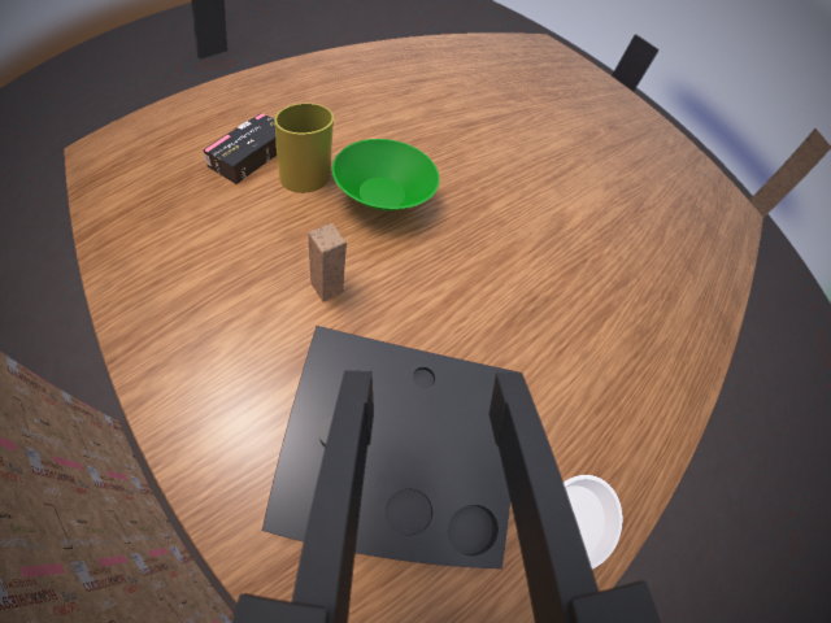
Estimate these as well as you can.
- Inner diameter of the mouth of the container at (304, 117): 5 centimetres
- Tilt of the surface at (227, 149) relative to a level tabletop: 0°
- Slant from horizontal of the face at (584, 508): 0°
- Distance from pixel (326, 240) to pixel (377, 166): 16 centimetres
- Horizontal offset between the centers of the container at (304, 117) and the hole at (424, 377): 24 centimetres
